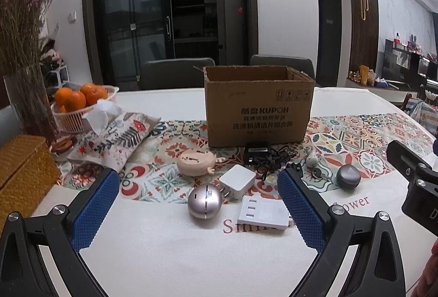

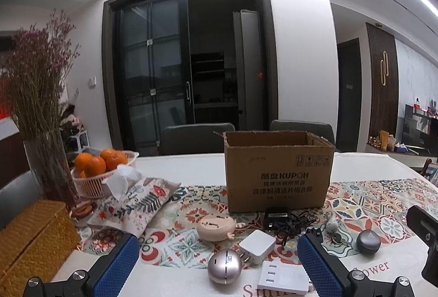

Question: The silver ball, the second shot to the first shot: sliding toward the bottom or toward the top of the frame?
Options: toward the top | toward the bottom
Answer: toward the top

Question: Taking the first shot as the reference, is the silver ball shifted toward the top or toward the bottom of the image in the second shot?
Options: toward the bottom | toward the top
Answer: toward the bottom

